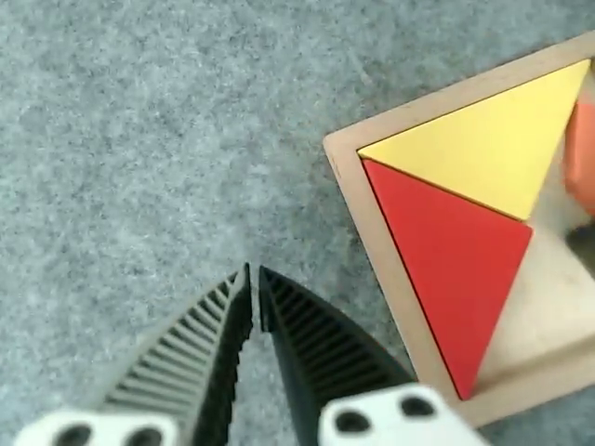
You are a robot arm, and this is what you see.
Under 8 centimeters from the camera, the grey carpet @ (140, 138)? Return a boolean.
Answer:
False
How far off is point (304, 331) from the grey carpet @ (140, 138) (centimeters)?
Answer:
About 11.8 centimeters apart.
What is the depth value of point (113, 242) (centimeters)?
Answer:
17.2 centimeters or so.
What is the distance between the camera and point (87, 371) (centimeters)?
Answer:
I'd say 16.7 centimeters.
